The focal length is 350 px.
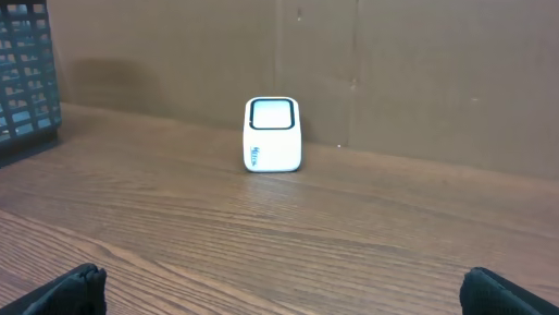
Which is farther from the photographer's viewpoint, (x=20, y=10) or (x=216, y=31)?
(x=216, y=31)

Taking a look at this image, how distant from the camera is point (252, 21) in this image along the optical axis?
0.641 m

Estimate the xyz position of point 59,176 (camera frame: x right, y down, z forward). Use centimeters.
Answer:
(-34.2, 2.9, 56.0)

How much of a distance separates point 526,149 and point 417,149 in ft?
0.530

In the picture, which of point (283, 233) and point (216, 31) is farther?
point (216, 31)

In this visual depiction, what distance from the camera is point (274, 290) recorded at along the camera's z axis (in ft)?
1.115

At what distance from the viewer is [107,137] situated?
703 millimetres

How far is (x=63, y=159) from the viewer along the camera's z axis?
61.4 cm

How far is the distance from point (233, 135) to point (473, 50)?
1.461ft

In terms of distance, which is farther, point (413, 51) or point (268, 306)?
point (413, 51)

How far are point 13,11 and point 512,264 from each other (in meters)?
0.744

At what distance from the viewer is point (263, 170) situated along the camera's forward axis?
557 millimetres

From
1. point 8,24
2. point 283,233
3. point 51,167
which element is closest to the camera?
point 283,233

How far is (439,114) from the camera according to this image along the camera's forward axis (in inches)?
21.98

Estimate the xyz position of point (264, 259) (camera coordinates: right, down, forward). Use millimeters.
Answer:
(-15, 110, 380)

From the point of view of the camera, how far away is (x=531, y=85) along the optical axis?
48.7 cm

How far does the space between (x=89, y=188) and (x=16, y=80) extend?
218mm

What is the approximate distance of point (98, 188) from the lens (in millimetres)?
526

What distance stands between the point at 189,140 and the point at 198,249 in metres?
0.337

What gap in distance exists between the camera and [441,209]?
0.458 metres

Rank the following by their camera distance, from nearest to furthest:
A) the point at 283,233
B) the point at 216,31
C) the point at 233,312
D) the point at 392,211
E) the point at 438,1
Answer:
the point at 233,312 < the point at 283,233 < the point at 392,211 < the point at 438,1 < the point at 216,31

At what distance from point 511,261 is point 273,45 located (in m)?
0.491

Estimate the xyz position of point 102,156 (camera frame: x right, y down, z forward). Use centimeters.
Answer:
(-30.8, -0.2, 62.7)
